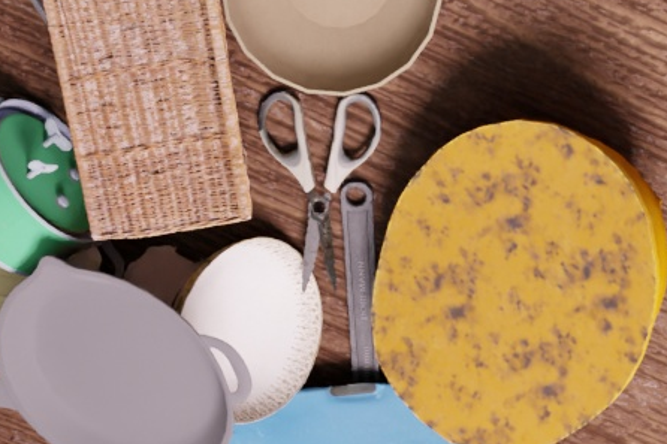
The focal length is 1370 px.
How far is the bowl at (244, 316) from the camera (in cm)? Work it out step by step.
Edge pixels: (224, 248), (297, 393)
Physical size ~ 12.6 cm
Size in the image = sqrt((297 - 224)**2 + (393 - 248)**2) = 162 px
Distance = focal length * physical size / size in the image = 1370 * 12.6 / 162 = 106.6 cm
